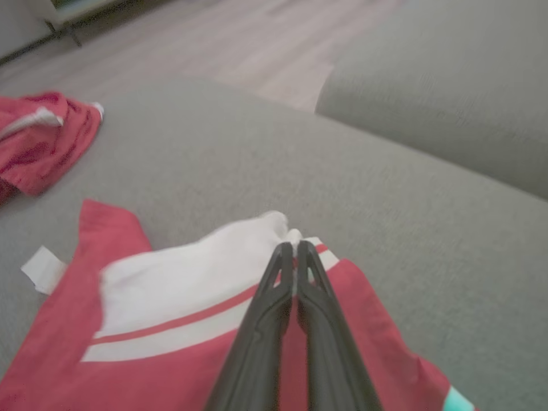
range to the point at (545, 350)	13.2 cm
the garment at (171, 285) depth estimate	17.8 cm
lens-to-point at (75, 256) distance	21.1 cm
